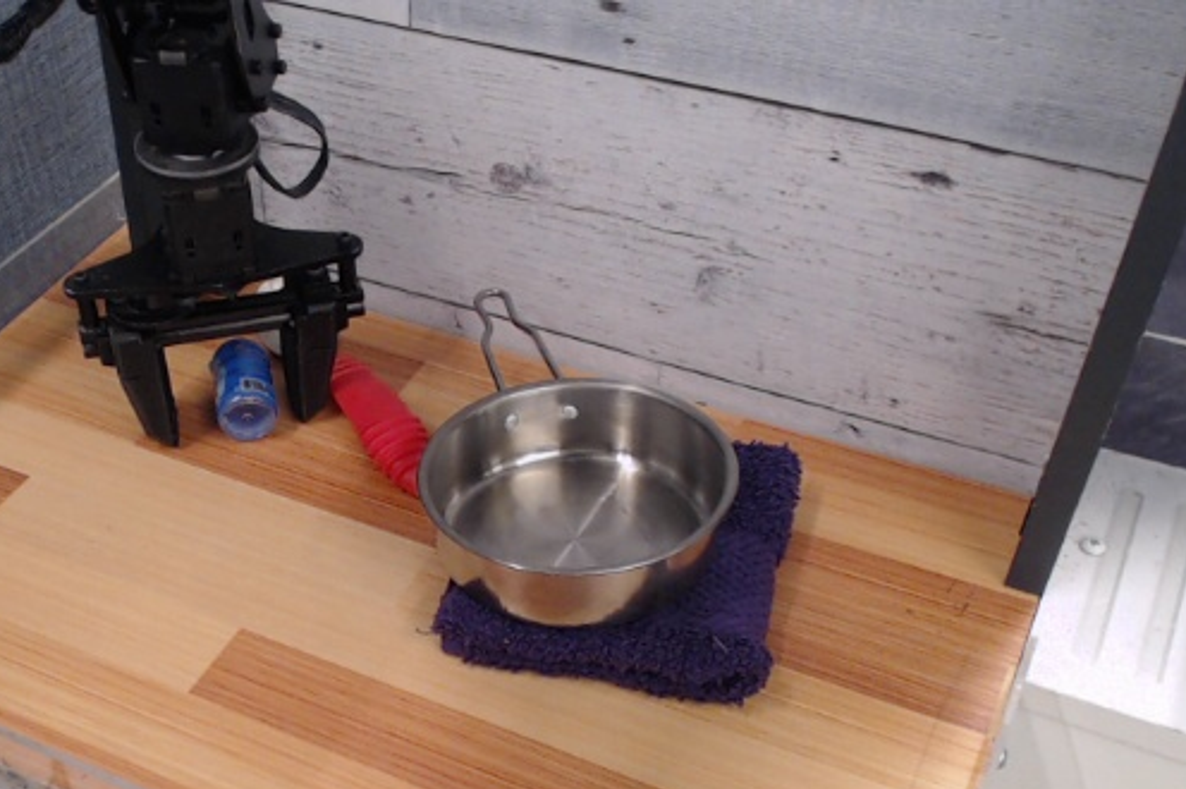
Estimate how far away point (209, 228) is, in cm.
48.0
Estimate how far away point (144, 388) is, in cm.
51.2
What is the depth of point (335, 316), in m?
0.511
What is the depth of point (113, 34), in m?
0.440
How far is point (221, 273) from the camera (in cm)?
49.2
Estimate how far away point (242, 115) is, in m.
0.468
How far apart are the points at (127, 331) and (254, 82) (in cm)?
9.8
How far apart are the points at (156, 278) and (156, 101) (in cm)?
6.4
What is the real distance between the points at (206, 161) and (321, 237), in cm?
6.2
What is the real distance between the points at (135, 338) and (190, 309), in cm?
2.5
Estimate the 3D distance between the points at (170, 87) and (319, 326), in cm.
9.9
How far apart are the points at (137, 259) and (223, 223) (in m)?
0.041
